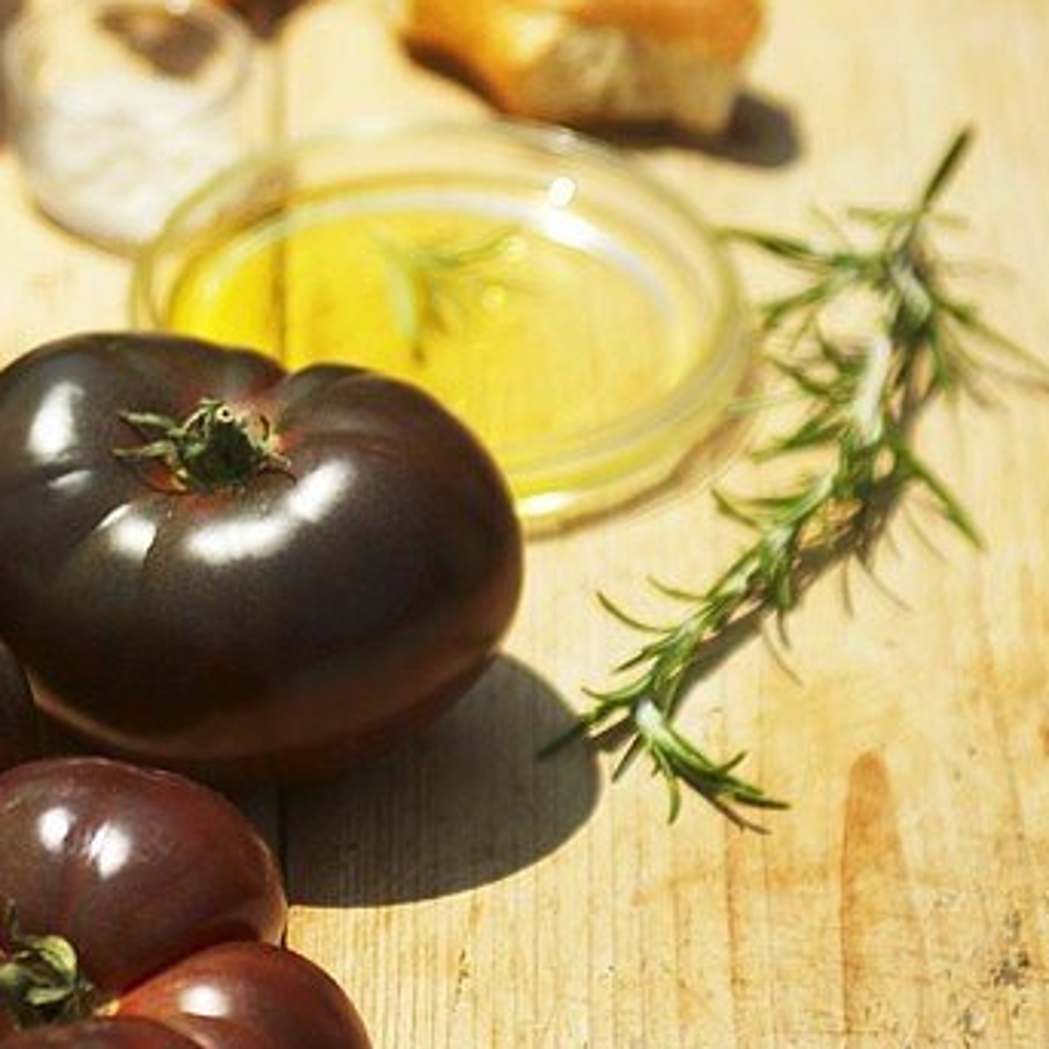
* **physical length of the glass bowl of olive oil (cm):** 10
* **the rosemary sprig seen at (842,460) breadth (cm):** 4
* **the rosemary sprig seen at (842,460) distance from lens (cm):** 79
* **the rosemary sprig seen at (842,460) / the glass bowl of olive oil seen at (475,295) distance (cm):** 8
